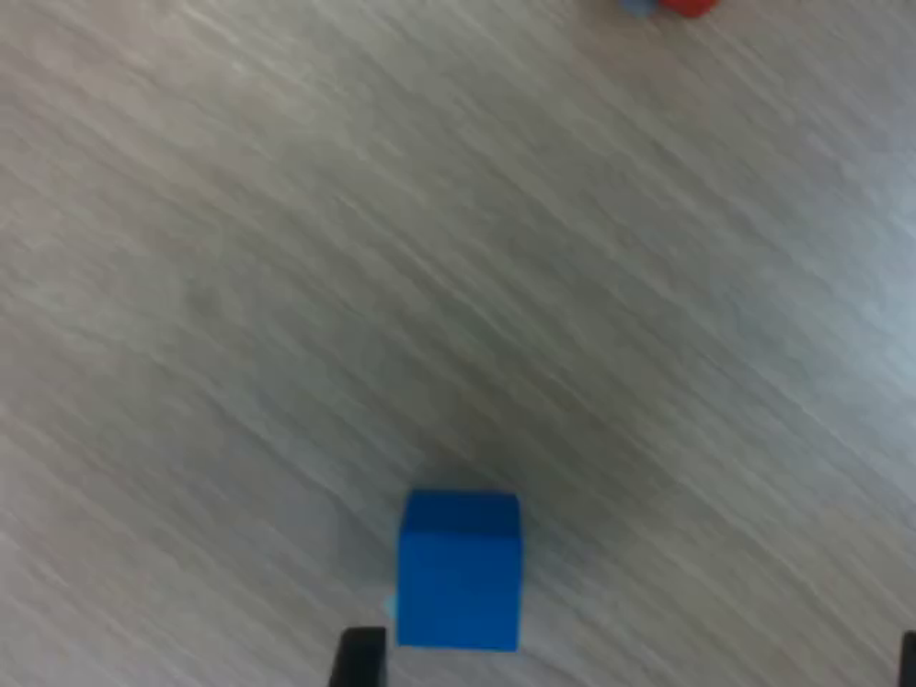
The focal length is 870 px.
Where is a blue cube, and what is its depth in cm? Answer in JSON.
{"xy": [460, 547], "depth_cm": 17.7}
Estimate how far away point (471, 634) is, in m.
0.179
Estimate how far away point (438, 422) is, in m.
0.199
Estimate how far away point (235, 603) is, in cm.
21.0
